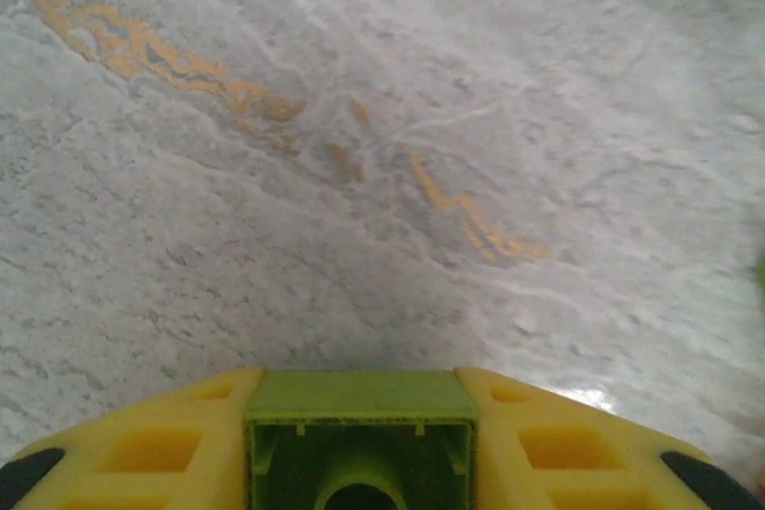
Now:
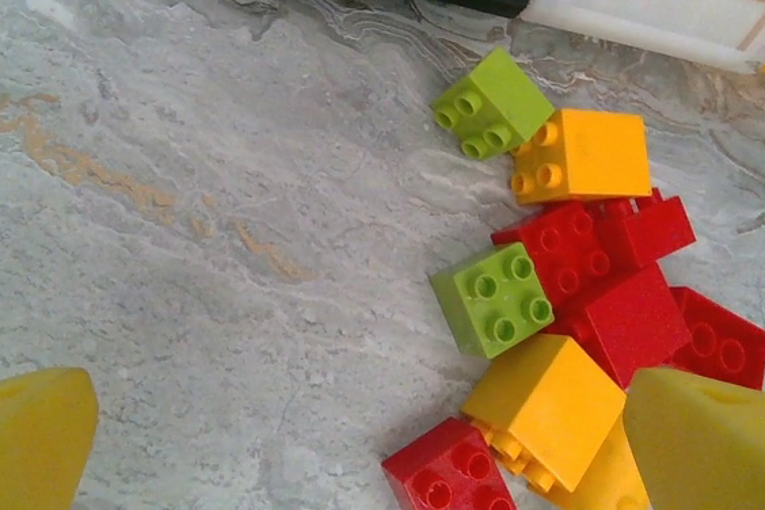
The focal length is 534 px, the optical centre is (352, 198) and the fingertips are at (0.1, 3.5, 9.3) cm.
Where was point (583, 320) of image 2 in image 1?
out of view
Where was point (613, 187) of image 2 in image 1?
out of view
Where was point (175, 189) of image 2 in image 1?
[303, 88]
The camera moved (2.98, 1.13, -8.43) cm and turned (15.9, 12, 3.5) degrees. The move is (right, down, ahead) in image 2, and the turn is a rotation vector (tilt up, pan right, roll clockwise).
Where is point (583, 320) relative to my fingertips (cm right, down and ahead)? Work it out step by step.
Same point in image 1: out of view, so can't triangulate
Estimated depth ≈ 18.6 cm
Right of the camera = (x − centre x) × depth ÷ focal length = (583 − 352) × 18.6 ÷ 534 = 8.0 cm
Down from the camera = (y − centre y) × depth ÷ focal length = (320 − 198) × 18.6 ÷ 534 = 4.2 cm
Offset = (right, down, depth) − fingertips = (8.0, 4.2, 18.6) − (0.1, 3.5, 9.3) = (7.9, 0.7, 9.3) cm
Between the fingers? no
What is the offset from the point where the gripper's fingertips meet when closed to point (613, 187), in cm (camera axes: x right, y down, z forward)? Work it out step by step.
Same point in image 1: out of view, so can't triangulate
Estimated depth ≈ 19.4 cm
Right of the camera = (x − centre x) × depth ÷ focal length = (613 − 352) × 19.4 ÷ 534 = 9.5 cm
Down from the camera = (y − centre y) × depth ÷ focal length = (187 − 198) × 19.4 ÷ 534 = -0.4 cm
Offset = (right, down, depth) − fingertips = (9.5, -0.4, 19.4) − (0.1, 3.5, 9.3) = (9.4, -3.9, 10.1) cm
Between the fingers? no
